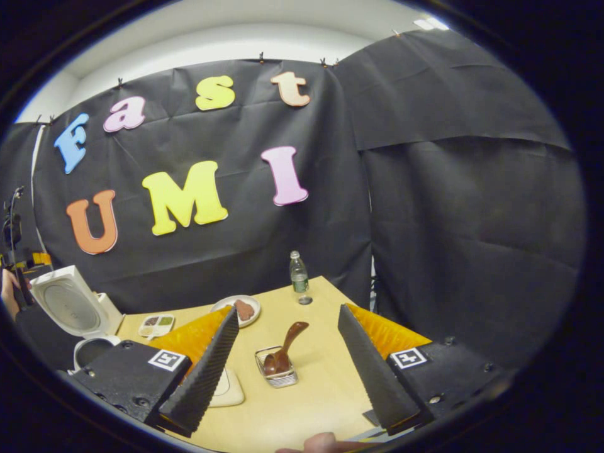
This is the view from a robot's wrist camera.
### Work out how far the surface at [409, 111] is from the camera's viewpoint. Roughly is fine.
about 693 millimetres

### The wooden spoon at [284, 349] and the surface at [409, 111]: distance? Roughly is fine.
about 1120 millimetres

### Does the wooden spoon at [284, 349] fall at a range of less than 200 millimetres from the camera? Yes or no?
no

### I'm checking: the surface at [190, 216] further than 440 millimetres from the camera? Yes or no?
yes

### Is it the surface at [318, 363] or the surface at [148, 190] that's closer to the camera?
the surface at [318, 363]

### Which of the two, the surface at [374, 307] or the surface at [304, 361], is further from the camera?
the surface at [374, 307]

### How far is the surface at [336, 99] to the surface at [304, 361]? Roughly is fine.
about 1420 millimetres

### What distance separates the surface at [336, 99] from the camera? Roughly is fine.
about 998 millimetres

